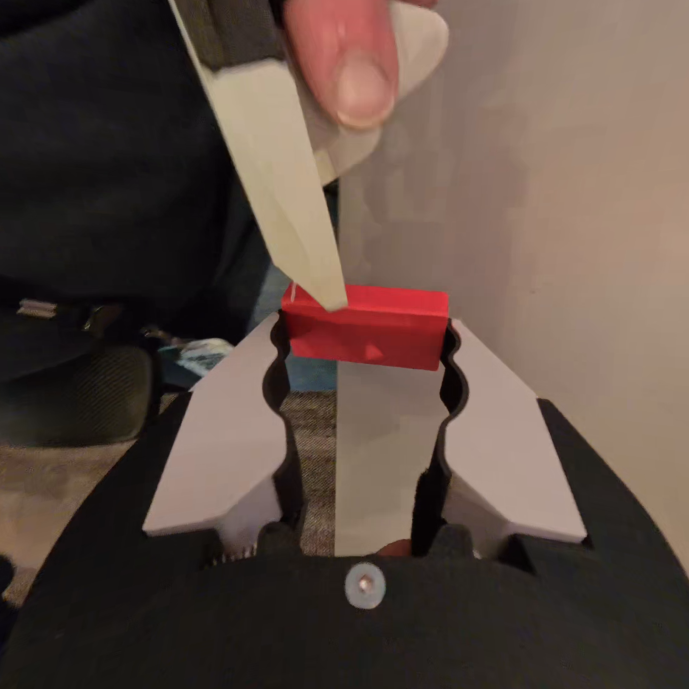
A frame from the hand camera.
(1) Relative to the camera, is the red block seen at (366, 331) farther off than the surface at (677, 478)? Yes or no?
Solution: no
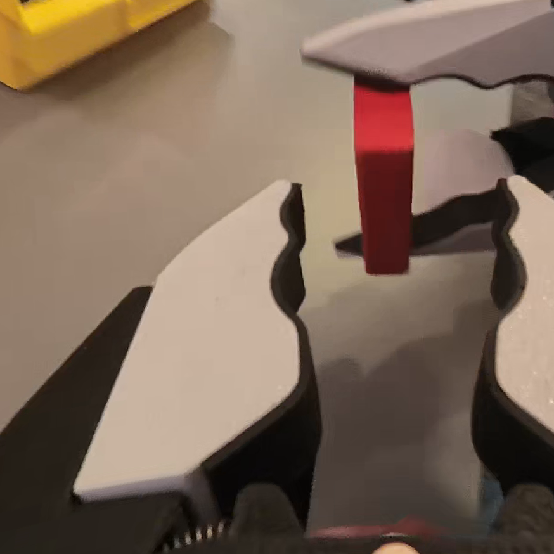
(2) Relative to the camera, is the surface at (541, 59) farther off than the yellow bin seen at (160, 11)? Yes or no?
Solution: no
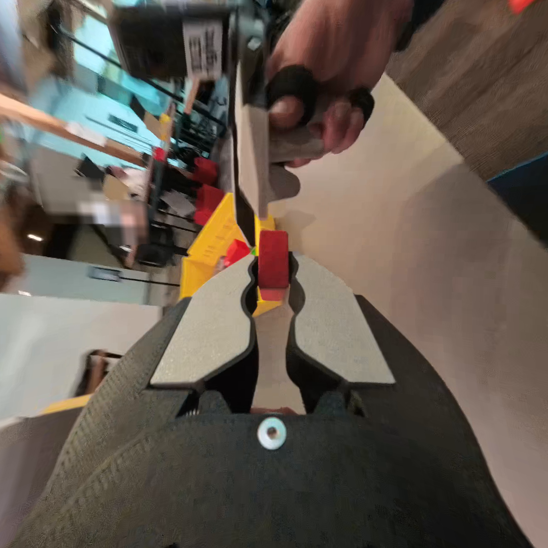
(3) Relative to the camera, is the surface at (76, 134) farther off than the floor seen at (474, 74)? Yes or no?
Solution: yes
